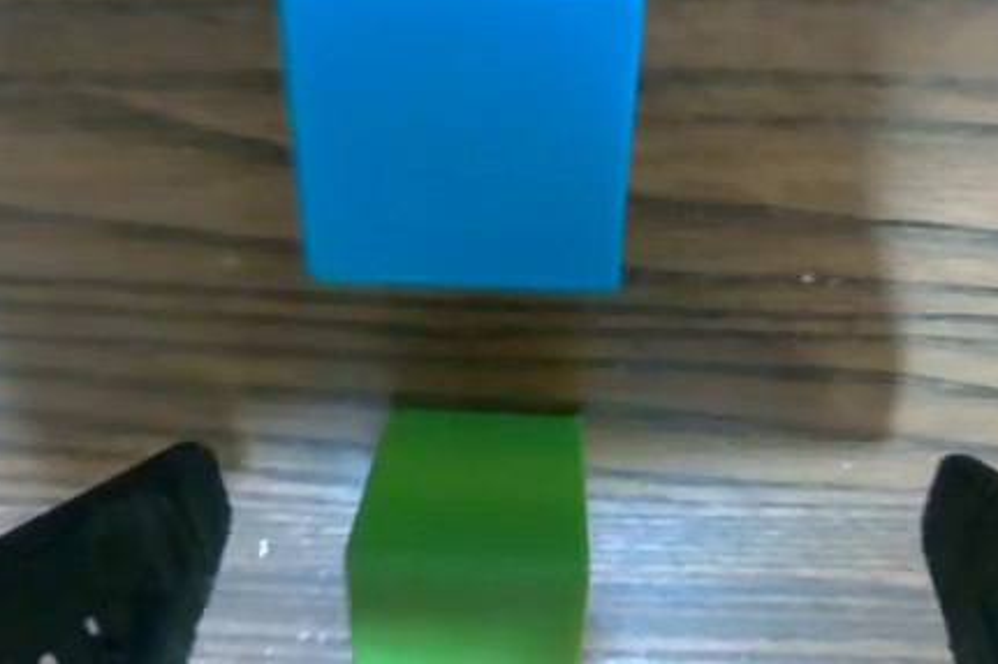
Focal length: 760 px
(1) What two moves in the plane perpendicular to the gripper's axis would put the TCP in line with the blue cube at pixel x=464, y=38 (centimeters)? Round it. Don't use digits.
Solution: one centimetre left and six centimetres up
